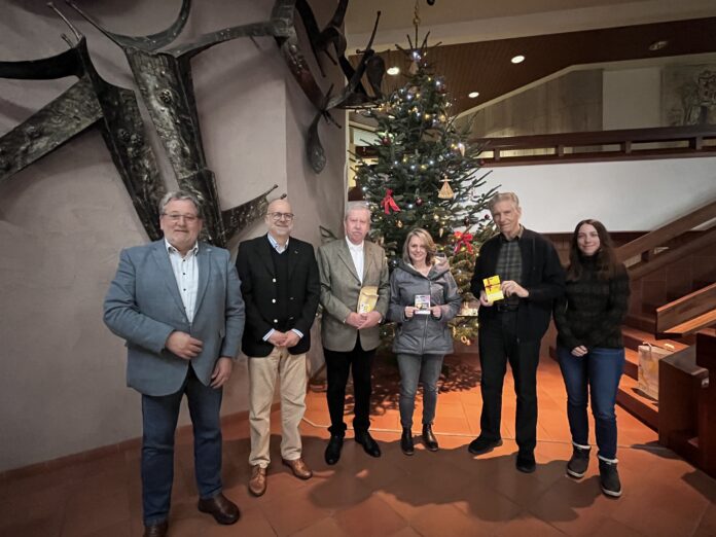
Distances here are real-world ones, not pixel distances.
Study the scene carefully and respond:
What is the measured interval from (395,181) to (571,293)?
1954mm

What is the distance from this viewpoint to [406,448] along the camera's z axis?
2254 millimetres

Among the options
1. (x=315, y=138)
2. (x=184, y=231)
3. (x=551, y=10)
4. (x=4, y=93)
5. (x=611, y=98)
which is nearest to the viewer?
(x=184, y=231)

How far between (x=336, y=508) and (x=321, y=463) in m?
0.41

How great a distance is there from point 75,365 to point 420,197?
120 inches

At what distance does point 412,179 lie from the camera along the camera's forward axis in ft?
10.6

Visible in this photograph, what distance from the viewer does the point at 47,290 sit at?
214 cm

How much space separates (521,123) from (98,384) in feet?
27.7

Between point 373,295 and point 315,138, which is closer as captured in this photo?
point 373,295

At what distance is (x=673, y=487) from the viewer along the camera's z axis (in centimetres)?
191

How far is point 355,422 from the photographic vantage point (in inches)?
91.1

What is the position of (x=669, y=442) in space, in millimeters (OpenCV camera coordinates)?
(2174, 1218, 2281)

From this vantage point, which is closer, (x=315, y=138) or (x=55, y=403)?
(x=55, y=403)

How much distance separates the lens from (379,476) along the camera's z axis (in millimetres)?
2027

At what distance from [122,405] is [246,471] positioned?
3.52 feet

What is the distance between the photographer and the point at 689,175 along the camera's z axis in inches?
168

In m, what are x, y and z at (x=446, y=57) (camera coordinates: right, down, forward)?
(1.54, -3.65, 5.64)

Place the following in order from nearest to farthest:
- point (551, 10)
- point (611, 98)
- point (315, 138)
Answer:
point (315, 138) → point (551, 10) → point (611, 98)

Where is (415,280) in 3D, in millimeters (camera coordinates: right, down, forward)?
(375, 78, 2145)

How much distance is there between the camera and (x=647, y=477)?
2.00 meters

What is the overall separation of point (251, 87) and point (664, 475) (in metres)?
4.01

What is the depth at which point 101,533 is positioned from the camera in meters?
1.67

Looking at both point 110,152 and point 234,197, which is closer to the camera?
point 110,152
